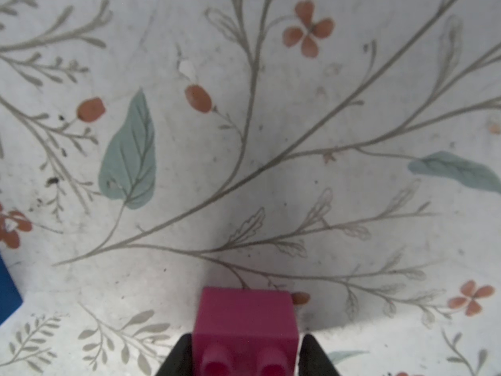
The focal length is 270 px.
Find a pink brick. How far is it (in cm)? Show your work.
Position in the image: (244, 333)
Opposite edges: (192, 353), (295, 358)
Size in the image = sqrt((295 - 192)**2 + (358 - 353)**2) = 103 px
Physical size ~ 3.1 cm
Distance from the camera = focal length * physical size / size in the image = 270 * 3.1 / 103 = 8.1 cm
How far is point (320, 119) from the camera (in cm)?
7.8
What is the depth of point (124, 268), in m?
0.094
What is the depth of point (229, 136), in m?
0.079
